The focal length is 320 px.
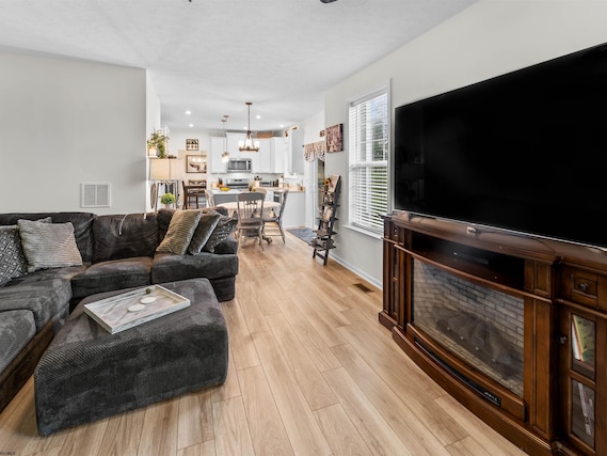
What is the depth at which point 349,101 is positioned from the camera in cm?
434

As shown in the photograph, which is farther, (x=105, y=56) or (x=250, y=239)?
(x=250, y=239)

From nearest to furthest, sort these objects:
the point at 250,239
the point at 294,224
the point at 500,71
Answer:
the point at 500,71 < the point at 250,239 < the point at 294,224

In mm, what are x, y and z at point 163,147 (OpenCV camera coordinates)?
(-1968, -1130, 4618)

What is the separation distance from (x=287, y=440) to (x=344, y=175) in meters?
3.56

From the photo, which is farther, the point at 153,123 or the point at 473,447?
the point at 153,123

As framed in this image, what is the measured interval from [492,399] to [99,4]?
3791 mm

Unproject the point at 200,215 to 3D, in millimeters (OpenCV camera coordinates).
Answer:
(-1126, -140, 3563)

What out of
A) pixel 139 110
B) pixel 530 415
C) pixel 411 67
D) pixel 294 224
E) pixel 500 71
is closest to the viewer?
pixel 530 415

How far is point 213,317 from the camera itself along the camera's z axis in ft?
6.79

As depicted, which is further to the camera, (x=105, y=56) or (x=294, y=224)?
(x=294, y=224)

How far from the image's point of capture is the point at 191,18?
2.74 m

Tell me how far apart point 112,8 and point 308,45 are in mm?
1701

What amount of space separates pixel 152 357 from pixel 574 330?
2081 millimetres

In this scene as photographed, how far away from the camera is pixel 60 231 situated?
3146 millimetres

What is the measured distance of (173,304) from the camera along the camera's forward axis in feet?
7.07

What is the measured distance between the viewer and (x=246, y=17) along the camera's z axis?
2710 mm

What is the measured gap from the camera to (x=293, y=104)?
5.99 metres

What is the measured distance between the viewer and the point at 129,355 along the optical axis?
178 cm

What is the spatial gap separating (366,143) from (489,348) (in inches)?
116

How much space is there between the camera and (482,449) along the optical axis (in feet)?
5.09

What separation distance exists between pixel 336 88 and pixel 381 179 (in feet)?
5.67

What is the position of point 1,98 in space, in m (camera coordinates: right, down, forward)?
(-3.41, -1.46, 3.74)
